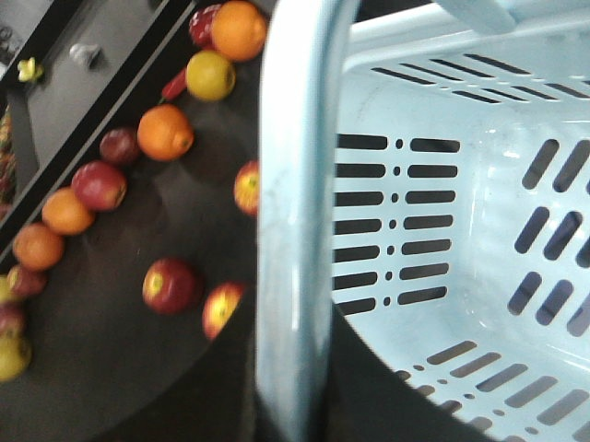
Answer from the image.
camera to point x=568, y=185 distance pls
Roughly is fine. Spell it out.

Eleven inches

Depth reading at point x=311, y=342? Roughly is fine. Spell it out.

Three inches

depth from camera for point x=287, y=62
Roughly is fine. Spell it out.

Three inches

Report the depth value at point x=148, y=265. Roughly is fine. Spell it out.

Thirty-one inches

